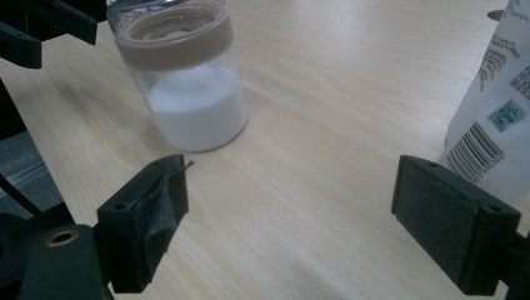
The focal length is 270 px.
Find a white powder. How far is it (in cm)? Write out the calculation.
Position in the image: (199, 106)
Opposite edges: (155, 118), (243, 98)
Apparent span = sqrt((243 - 155)^2 + (118 - 98)^2) = 90 px
Real span ≈ 7.0 cm
Depth = focal length * real span / apparent span = 270 * 7.0 / 90 = 21.0 cm
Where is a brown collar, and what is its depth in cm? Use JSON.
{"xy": [174, 38], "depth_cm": 16.1}
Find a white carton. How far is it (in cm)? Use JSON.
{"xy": [499, 113], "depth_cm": 13.9}
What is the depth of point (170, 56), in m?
0.163
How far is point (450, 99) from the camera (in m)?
0.239
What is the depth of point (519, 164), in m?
0.129
